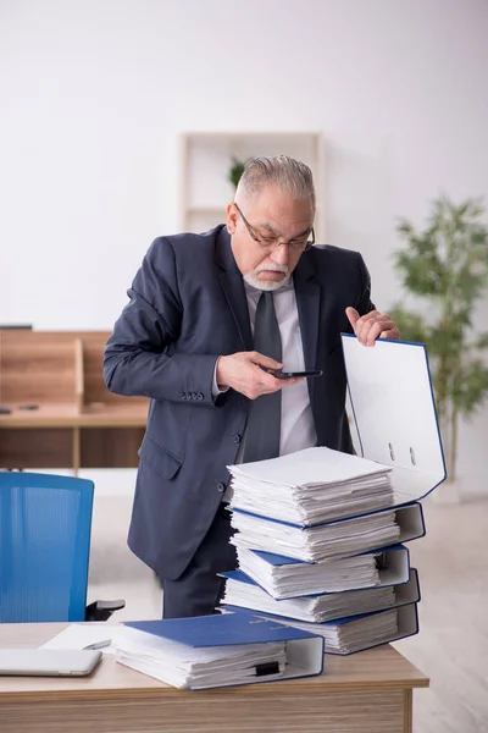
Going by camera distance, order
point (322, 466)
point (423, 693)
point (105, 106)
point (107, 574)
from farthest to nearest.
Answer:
point (105, 106) > point (107, 574) > point (423, 693) > point (322, 466)

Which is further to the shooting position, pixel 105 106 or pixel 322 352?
pixel 105 106

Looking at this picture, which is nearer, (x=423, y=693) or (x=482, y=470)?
(x=423, y=693)

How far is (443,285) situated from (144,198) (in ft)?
7.32

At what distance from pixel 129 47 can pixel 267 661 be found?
630 cm

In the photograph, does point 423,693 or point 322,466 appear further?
point 423,693

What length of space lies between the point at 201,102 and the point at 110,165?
81 cm

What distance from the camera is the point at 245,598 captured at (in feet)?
6.13

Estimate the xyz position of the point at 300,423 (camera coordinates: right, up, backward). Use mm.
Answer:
(121, -121, -2154)

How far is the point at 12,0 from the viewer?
721cm

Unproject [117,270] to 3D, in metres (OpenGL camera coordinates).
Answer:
(-0.92, 0.70, -7.37)

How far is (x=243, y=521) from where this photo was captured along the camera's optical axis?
183 centimetres

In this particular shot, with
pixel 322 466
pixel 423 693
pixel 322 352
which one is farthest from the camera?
pixel 423 693

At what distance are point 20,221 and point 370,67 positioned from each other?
2.78 metres

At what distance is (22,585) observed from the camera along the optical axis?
7.99ft

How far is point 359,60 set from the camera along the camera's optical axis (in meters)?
7.39

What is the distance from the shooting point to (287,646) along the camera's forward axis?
5.60 feet

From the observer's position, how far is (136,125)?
7301 mm

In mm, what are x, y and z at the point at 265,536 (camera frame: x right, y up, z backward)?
(38, -301, -1789)

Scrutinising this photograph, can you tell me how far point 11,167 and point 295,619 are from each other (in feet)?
19.9

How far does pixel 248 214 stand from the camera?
201 cm

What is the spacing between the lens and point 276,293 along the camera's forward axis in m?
2.20

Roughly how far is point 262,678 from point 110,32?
6.38 metres
